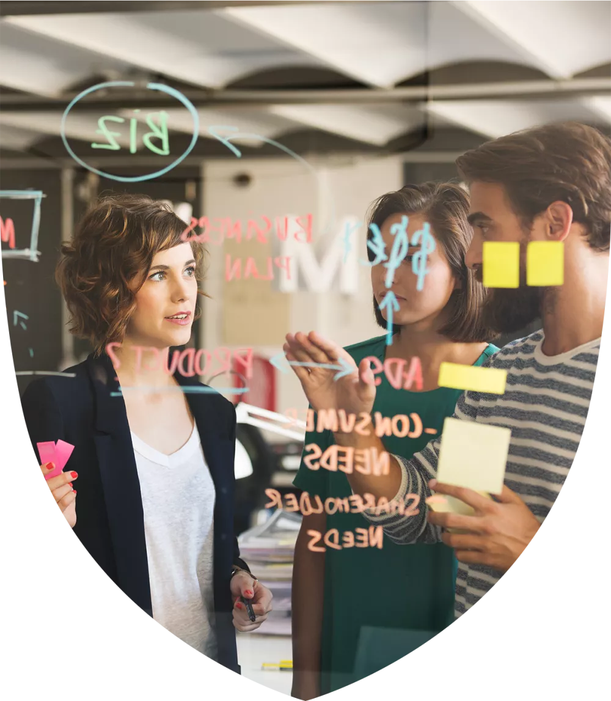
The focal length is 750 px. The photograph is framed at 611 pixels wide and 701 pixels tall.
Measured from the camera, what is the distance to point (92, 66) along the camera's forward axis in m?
1.44

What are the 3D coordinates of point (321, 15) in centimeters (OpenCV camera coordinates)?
(3, -60, 135)

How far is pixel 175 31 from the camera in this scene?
140 centimetres

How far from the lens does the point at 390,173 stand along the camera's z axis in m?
1.33

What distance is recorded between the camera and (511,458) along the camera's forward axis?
1.32 m

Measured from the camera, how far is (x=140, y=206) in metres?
1.41

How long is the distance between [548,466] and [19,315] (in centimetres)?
103

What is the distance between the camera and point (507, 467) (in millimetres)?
1324

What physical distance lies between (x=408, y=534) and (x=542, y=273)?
52cm

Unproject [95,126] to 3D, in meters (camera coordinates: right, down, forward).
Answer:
(-0.40, -0.43, 1.43)

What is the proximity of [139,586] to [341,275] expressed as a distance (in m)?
0.72

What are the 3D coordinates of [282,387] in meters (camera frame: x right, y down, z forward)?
(-0.04, 0.07, 1.39)

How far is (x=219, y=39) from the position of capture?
1.40 metres

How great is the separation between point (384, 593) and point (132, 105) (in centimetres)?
103

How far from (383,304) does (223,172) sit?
1.25ft

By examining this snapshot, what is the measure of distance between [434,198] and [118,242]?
1.95 feet

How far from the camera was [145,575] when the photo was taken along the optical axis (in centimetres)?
146

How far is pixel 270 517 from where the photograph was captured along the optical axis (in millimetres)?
1414
